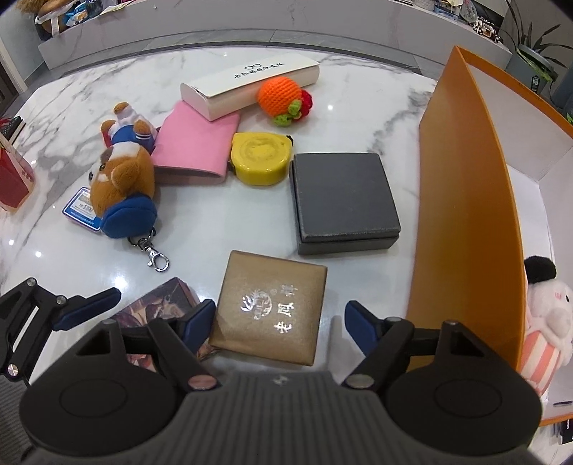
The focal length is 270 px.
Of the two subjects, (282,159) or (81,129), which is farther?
(81,129)

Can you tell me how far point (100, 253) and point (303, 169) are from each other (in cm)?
18.7

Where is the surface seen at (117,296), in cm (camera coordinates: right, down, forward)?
(-11.6, 3.9, 16.1)

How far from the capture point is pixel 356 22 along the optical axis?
1.015 meters

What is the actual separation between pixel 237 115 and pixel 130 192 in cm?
13.0

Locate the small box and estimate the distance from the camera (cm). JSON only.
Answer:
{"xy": [269, 312], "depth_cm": 13.8}

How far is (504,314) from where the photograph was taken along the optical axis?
0.076m

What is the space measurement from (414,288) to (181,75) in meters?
0.378

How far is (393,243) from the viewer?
0.616 feet

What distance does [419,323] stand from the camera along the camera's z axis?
6.05 inches

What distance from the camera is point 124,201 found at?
0.168 metres

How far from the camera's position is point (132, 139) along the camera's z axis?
0.188 m

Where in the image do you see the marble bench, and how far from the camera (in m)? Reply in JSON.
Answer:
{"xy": [222, 229], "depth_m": 0.208}

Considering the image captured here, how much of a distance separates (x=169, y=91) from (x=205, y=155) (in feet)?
0.544

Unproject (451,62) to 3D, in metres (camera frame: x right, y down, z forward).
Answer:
(0.156, -0.165, 0.169)

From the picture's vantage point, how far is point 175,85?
0.963 feet

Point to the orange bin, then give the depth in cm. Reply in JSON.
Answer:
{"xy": [466, 229], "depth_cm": 12.6}

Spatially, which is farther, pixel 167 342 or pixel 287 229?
pixel 287 229

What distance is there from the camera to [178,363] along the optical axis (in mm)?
62
